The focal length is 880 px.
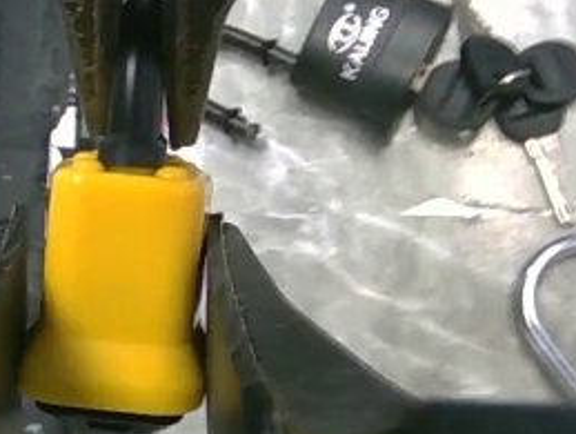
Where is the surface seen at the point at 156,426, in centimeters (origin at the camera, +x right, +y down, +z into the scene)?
(-2.0, 3.2, 13.4)

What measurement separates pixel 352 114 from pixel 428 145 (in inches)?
1.31

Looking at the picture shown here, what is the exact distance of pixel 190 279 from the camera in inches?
5.01

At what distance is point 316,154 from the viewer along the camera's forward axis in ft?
1.235

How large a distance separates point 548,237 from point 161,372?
27.0cm

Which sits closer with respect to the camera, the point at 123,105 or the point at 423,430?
the point at 423,430

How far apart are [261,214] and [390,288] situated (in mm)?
60

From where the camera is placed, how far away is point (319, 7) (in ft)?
1.264

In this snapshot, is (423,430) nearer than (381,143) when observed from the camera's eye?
Yes

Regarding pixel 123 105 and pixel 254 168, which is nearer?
pixel 123 105

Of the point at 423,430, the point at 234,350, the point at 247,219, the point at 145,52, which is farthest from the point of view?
the point at 247,219

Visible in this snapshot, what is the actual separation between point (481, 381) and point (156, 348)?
25.6 cm

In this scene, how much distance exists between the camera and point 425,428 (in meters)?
0.035

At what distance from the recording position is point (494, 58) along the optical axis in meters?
0.354

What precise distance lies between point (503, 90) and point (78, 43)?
0.256m

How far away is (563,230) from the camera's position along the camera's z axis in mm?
367

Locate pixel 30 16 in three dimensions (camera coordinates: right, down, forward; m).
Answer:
(-0.121, -0.094, 0.393)

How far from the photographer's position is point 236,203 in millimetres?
376

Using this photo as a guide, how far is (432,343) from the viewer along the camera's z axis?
36.3 centimetres

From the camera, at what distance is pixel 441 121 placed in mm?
364

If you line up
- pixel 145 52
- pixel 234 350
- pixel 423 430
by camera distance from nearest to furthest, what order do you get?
pixel 423 430, pixel 234 350, pixel 145 52

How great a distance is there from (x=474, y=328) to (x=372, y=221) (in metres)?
0.057

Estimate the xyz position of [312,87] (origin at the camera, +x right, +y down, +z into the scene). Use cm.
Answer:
(0.9, -5.4, 36.5)
